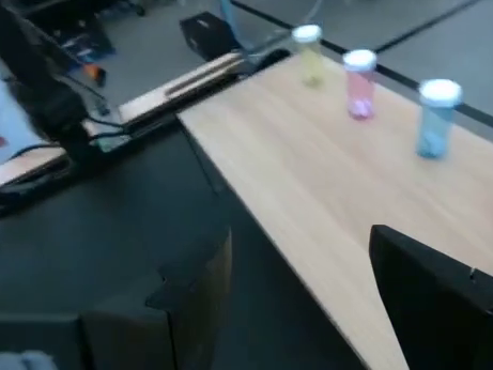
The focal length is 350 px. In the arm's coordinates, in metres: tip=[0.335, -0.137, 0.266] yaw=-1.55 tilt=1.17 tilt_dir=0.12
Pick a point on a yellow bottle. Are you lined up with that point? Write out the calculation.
Yellow bottle: pixel (306, 34)
Where the gripper would land, going straight down: (337, 367)
Offset right in the picture ≈ 0.016 m (measured in the arm's xy plane; from this camera angle, the point appears left of the landing spot)
Offset up in the picture ≈ 0.303 m
Picture right, in the arm's axes = (cos(yaw), sin(yaw)) = (cos(-1.55), sin(-1.55)) = (0.021, -1.000)
Picture up, in the arm's axes = (-sin(yaw), cos(yaw)) = (1.000, 0.021)
Move = offset right * picture right + offset up * picture up = 0.016 * (0.021, -1.000) + 0.303 * (1.000, 0.021) = (0.303, -0.010) m
Goal = tip + move = (0.335, -0.137) + (0.303, -0.010) = (0.638, -0.147) m
Distance to move = sqrt(0.303^2 + (-0.010)^2) = 0.303 m
Lined up (within 0.02 m)? 0.303 >= 0.02, so no
